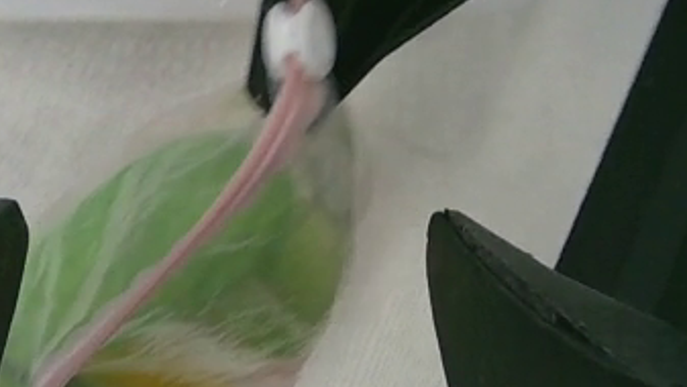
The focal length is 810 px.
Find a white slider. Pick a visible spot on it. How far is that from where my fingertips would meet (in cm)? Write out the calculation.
Where the fingertips would meet: pixel (221, 227), depth ≈ 14.9 cm
White slider: pixel (300, 33), depth ≈ 17.1 cm
Forward = object depth − fingertip depth = 17.1 − 14.9 = 2.2 cm
Right of the fingertips ≈ 1.6 cm
Down from the fingertips ≈ -3.9 cm
Distance = √(forward² + right² + down²) = √(2.2² + 1.6² + (-3.9)²) = 4.8 cm
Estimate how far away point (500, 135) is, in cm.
50.0
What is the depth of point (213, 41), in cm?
51.1
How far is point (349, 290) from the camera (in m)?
0.48
